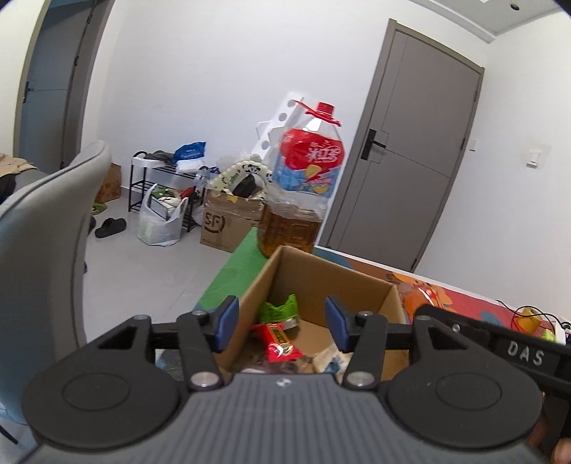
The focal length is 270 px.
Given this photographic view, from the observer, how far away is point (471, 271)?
4.272ft

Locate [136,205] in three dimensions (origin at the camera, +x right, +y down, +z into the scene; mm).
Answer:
(-1248, -286, 2016)

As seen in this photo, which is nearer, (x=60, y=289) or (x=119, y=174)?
(x=60, y=289)

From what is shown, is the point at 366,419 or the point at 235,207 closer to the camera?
the point at 366,419

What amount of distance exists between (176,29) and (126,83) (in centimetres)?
64.6

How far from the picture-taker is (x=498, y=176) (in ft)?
3.913

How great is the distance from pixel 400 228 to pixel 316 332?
1.860 metres

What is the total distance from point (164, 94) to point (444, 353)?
91.36 inches

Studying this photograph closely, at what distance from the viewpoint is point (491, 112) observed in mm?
1274

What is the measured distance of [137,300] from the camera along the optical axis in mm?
1197

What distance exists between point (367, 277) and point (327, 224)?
174.1 centimetres

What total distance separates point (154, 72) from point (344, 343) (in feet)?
7.884

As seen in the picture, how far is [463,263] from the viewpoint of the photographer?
141.2 cm

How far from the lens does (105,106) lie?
1847 mm

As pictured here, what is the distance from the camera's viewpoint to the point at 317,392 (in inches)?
2.17

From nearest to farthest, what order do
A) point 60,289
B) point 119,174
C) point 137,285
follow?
point 60,289 → point 137,285 → point 119,174

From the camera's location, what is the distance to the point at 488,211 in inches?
49.17

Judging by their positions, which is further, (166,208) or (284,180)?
(166,208)

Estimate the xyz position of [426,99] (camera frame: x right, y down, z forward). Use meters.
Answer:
(1.058, -1.024, 1.549)

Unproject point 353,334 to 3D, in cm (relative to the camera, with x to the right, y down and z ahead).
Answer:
(2.8, 3.8, 9.8)

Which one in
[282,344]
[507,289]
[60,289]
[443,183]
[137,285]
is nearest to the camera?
[282,344]

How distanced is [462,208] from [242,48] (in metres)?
1.965

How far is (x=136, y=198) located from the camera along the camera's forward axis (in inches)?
80.12
